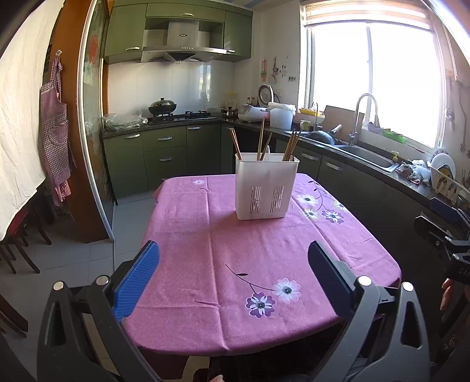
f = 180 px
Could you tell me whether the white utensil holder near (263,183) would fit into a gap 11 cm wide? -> No
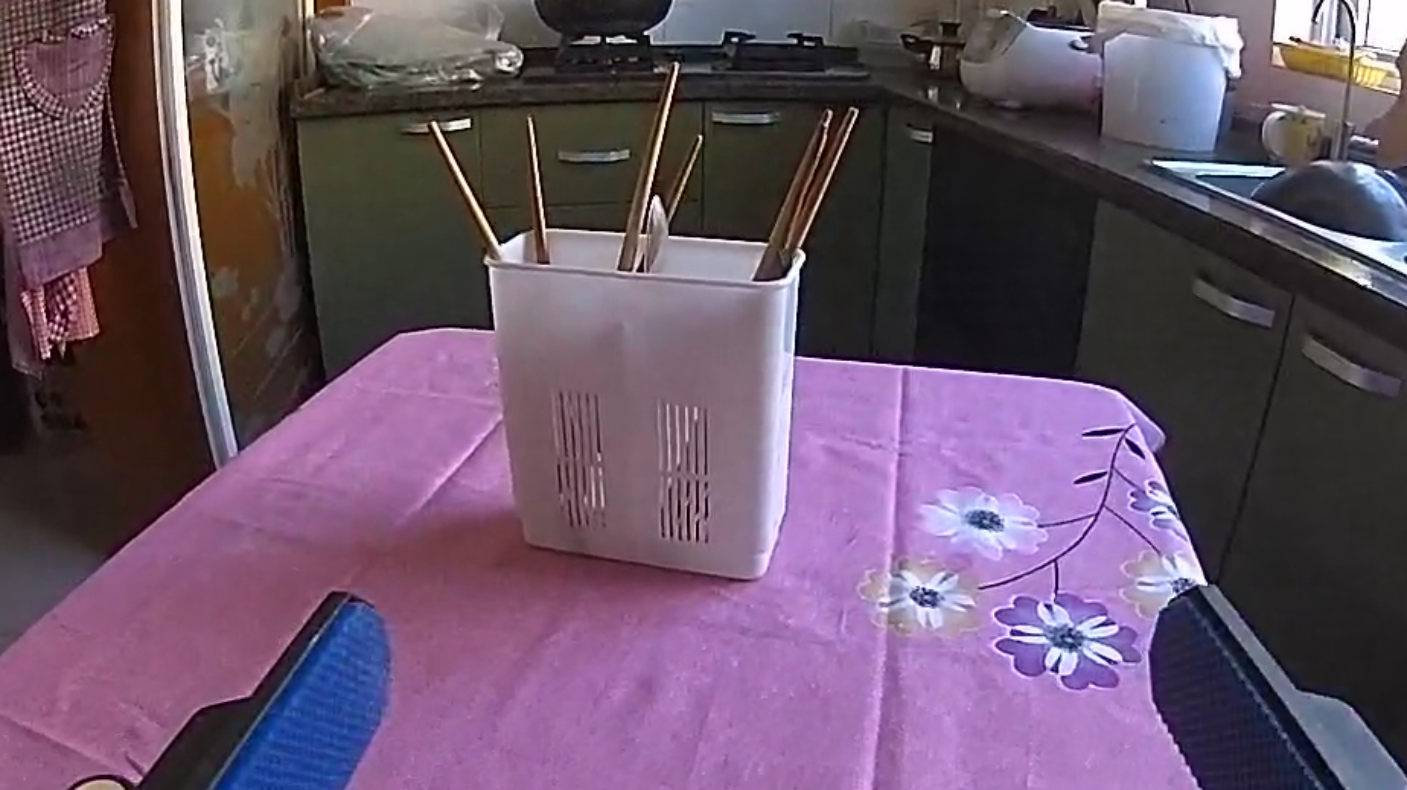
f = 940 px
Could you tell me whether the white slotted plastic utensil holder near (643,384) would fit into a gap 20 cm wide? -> Yes
